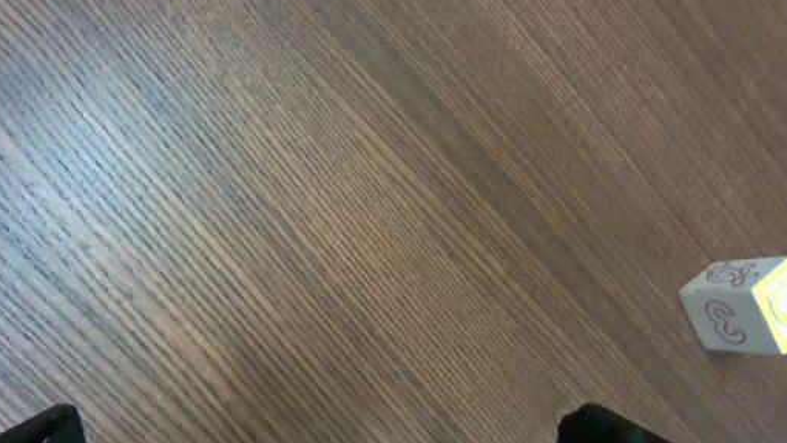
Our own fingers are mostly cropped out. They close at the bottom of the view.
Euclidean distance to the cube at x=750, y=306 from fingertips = 19.4 centimeters
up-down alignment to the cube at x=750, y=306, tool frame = 3.2 centimeters down
